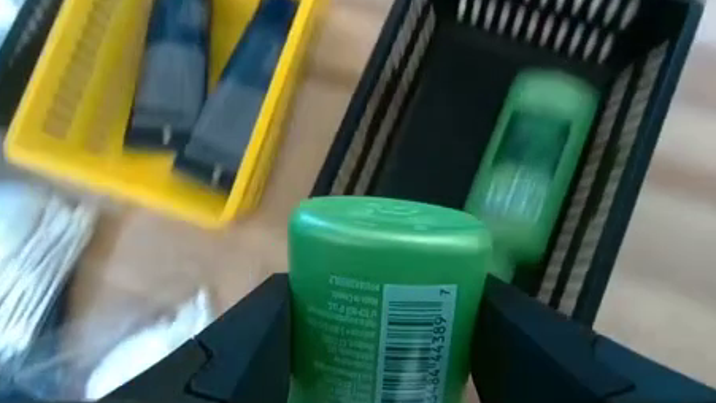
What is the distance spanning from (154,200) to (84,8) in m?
0.106

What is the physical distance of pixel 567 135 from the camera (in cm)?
21.8

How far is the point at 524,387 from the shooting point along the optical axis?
0.254ft

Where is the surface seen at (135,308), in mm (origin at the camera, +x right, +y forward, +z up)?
(-111, 252, -54)

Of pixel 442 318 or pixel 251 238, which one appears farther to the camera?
pixel 251 238

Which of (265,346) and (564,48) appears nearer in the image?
(265,346)

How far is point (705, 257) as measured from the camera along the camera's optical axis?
0.228 meters

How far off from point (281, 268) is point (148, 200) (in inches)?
2.90

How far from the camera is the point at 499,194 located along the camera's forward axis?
21.6 cm

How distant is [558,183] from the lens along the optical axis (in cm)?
21.6

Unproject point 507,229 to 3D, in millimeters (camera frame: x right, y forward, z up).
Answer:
(61, 213, -11)

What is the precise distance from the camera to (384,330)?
0.084 m

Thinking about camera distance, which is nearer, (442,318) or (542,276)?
(442,318)

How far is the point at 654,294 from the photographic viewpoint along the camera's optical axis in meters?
0.228

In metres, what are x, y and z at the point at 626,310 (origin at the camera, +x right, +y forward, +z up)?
(0.117, 0.228, -0.047)

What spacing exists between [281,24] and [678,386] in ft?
0.737

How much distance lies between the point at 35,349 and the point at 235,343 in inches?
8.77

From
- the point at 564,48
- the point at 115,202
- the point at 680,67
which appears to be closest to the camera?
the point at 680,67

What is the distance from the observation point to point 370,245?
0.083 metres

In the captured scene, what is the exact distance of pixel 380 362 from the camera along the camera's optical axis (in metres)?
0.085

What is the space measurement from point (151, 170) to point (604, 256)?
0.704ft

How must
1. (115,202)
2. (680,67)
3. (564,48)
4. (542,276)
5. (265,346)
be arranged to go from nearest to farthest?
(265,346)
(680,67)
(542,276)
(564,48)
(115,202)

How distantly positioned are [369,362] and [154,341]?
0.179 metres
